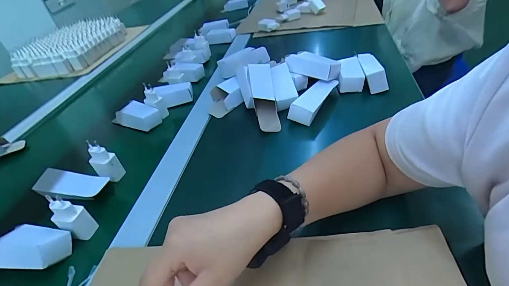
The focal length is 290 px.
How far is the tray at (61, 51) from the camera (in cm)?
110.7
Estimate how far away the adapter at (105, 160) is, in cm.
48.8
